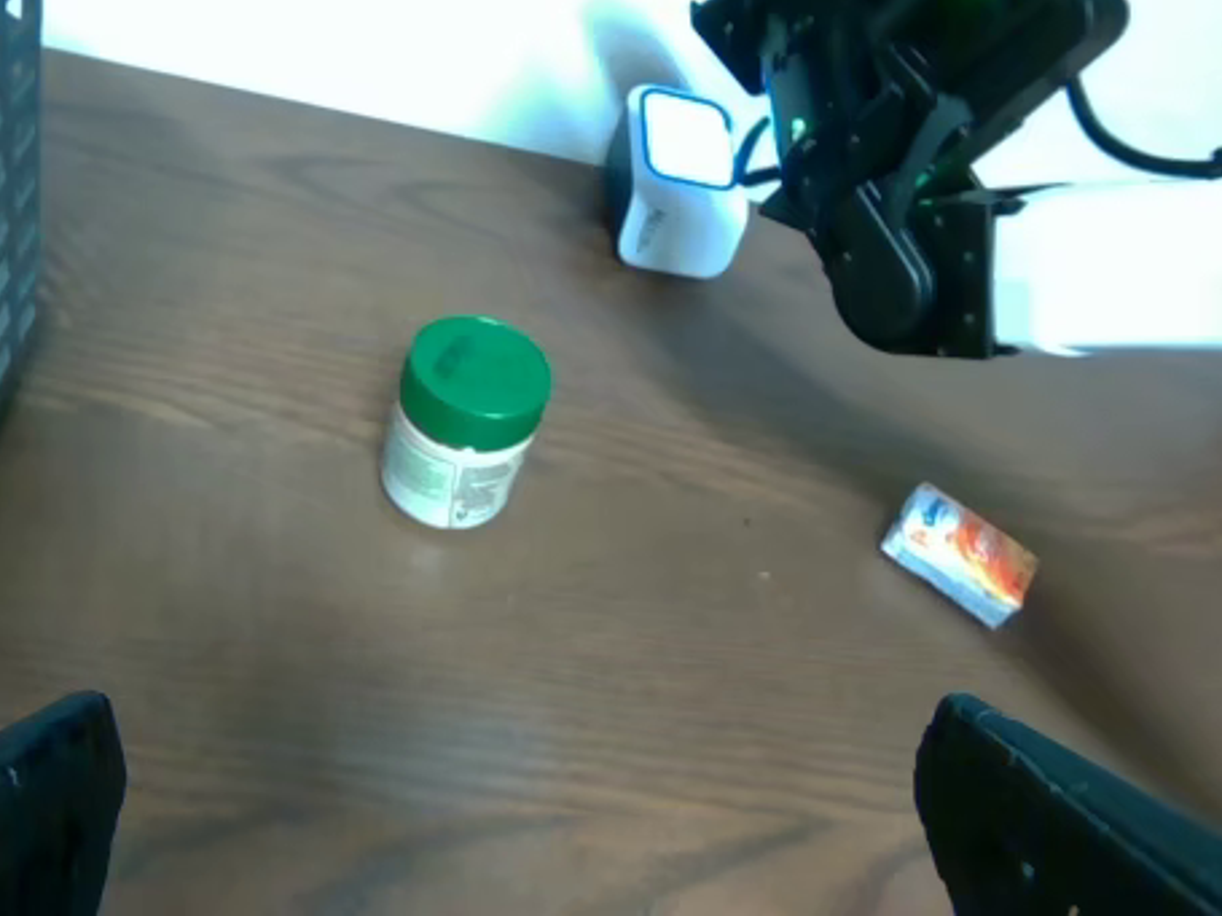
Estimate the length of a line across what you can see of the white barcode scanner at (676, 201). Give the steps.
Actual span ≈ 13.4 cm
Endpoints: (676, 92), (676, 272)
Span in the image = 272 − 92 = 180 px
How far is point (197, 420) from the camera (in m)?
0.430
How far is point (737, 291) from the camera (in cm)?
64.9
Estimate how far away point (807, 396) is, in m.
0.586
